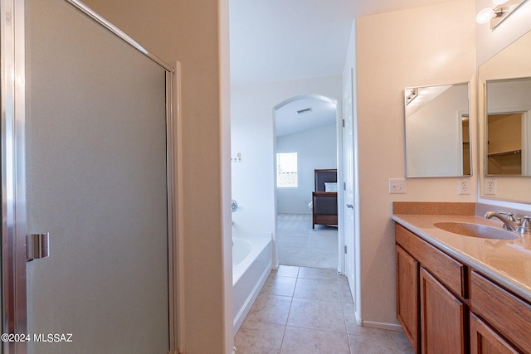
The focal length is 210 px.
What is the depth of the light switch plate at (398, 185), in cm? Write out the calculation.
Edges: (388, 186), (405, 186)
Actual span: about 13.2 cm
Apparent span = 405 - 388 = 17 px
Depth = focal length * actual span / apparent span = 210 * 13.2 / 17 = 163.1 cm
